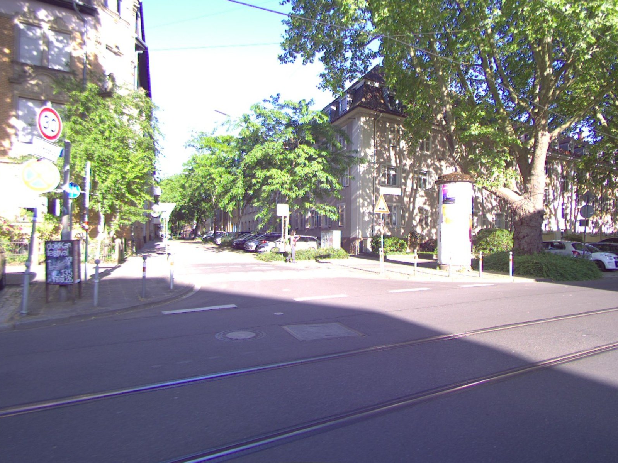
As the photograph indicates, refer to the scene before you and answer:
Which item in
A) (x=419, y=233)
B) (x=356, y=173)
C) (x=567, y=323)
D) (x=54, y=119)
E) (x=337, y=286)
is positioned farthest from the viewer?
(x=419, y=233)

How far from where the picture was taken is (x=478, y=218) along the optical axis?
3455 centimetres

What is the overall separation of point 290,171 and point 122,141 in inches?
393

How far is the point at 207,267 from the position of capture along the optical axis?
1431 cm

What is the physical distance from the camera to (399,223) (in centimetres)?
2952

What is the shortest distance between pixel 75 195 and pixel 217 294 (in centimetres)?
1145

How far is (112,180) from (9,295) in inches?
314

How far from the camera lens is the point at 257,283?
438 inches

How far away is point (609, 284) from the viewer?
12.4 metres

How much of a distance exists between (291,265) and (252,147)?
25.1ft

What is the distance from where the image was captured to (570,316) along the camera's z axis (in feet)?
24.4

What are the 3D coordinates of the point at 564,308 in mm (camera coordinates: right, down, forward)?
(5545, 1606, 8296)

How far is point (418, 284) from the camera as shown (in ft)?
37.0

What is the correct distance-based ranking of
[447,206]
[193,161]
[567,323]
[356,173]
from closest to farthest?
[567,323], [447,206], [356,173], [193,161]

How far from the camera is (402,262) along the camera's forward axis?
61.6 ft

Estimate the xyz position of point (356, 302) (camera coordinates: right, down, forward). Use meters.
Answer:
(1.06, 1.52, 8.50)

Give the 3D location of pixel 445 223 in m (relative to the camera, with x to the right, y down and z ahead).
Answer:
(6.02, -0.36, 16.78)

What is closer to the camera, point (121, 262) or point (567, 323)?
point (567, 323)

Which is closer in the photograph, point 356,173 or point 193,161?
point 356,173

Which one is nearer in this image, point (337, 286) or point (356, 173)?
point (337, 286)

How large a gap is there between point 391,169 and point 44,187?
25.2m

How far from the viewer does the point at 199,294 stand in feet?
30.0

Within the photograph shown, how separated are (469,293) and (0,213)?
744 inches
